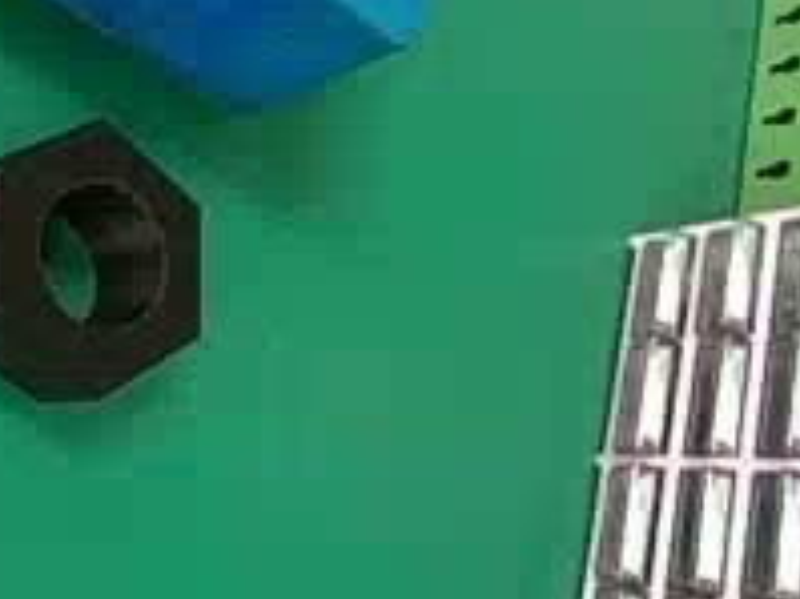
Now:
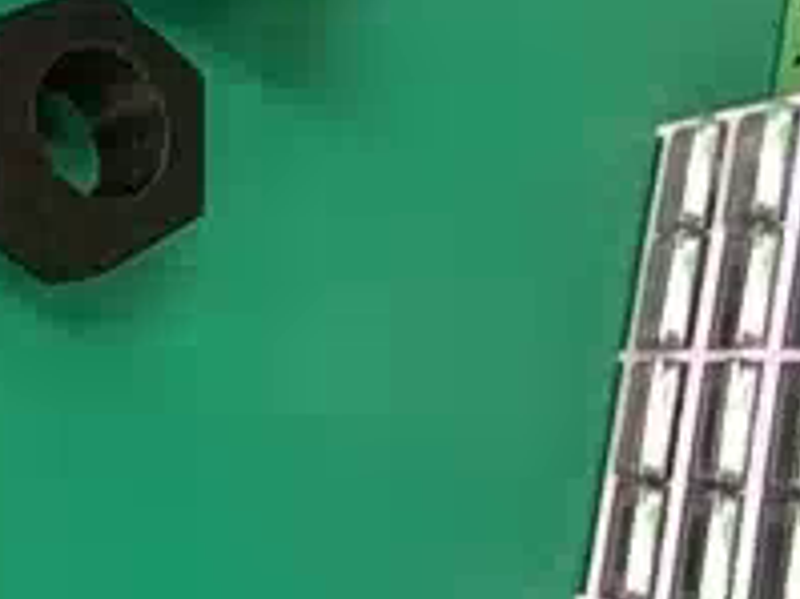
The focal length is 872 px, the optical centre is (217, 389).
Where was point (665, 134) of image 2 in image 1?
[637, 245]
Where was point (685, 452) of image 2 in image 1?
[663, 558]
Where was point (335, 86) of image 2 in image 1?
[324, 205]
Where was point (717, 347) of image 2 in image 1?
[692, 455]
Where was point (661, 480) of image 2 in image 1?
[640, 585]
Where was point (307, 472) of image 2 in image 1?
[293, 582]
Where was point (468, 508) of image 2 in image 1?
out of view
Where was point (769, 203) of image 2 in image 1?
[738, 315]
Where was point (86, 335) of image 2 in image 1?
[79, 451]
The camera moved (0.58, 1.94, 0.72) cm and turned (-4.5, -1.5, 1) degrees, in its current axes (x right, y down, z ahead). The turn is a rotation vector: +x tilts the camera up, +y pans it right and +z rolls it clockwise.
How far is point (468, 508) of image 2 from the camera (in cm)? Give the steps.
Same point in image 1: out of view, so can't triangulate
Depth ≈ 48.2 cm
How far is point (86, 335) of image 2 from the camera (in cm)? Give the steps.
Same point in image 1: (79, 451)
Lens distortion: small
Without the rotation = (79, 451) rotated by (4.5, 1.5, -1) degrees = (103, 384)
Shift in y = 384 - 335 = 49 px
Pixels from centre = 384 - 389 = -5 px
Depth = (focal length · move down - pixels from centre · move ahead) / shift = (872 · 1.94 - (-5) · 0.72) / 49 = (1691.68 - (-3.6)) / 49 = 1695.28 / 49 = 34.6 cm
